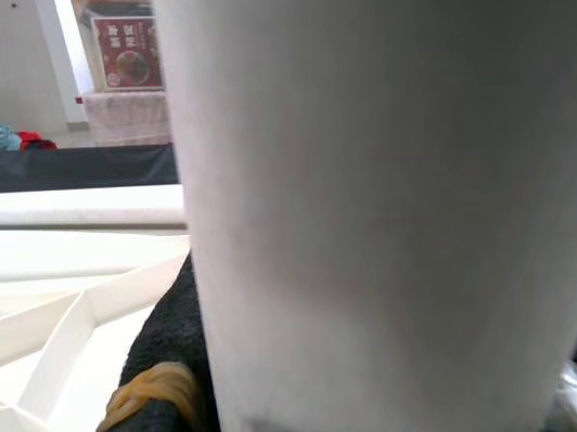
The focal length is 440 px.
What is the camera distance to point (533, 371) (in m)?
0.062

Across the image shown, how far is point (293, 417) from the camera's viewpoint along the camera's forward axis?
67 millimetres

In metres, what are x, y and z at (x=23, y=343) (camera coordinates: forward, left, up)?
(0.306, 0.182, -0.088)

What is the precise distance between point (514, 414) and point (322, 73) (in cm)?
5.6

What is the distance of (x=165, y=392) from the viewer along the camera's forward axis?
6.7 cm

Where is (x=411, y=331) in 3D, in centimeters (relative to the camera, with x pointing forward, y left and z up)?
(5.6, -1.6, -1.5)

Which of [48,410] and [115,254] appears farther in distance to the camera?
[115,254]

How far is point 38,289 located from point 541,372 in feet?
1.220

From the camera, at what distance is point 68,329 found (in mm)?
307

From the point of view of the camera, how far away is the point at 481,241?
51 millimetres

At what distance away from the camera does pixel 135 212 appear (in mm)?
388

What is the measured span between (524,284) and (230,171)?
39 mm

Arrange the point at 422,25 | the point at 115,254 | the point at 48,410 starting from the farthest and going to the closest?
the point at 115,254
the point at 48,410
the point at 422,25

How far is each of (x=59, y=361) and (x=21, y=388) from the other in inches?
0.96

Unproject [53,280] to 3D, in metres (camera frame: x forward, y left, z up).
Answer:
(0.360, 0.190, -0.053)

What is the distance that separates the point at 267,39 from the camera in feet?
0.157

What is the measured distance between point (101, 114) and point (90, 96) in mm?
51

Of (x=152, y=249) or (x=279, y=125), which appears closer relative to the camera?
(x=279, y=125)

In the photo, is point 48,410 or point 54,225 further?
point 54,225

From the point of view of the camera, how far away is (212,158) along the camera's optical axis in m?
0.057

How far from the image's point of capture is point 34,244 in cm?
39.0

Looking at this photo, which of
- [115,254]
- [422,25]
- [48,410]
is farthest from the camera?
[115,254]
